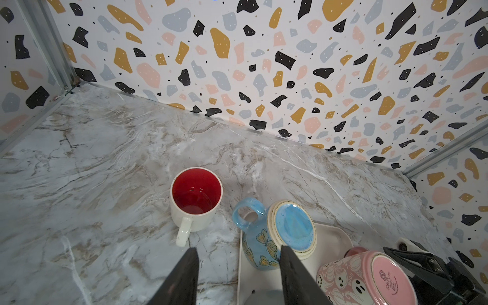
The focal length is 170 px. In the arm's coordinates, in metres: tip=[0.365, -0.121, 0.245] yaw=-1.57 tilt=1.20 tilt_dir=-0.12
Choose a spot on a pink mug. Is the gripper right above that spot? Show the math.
Pink mug: at (364, 279)
Going straight down, the gripper lands at: (194, 294)
Offset right in the picture: about 0.196 m
Offset up in the picture: about 0.009 m
Picture right, in the arm's axes = (cos(yaw), sin(yaw)) = (cos(-1.57), sin(-1.57)) = (0.001, -1.000)
Picture up, in the arm's axes = (-sin(yaw), cos(yaw)) = (1.000, 0.001)
Move = offset right * picture right + offset up * picture up = 0.196 * (0.001, -1.000) + 0.009 * (1.000, 0.001) = (0.009, -0.196) m
Goal = tip + move = (0.365, -0.121) + (0.009, -0.196) = (0.374, -0.317) m
Length of the move = sqrt(0.009^2 + (-0.196)^2) = 0.196 m
Lined up (within 0.02 m)? 0.196 >= 0.02, so no
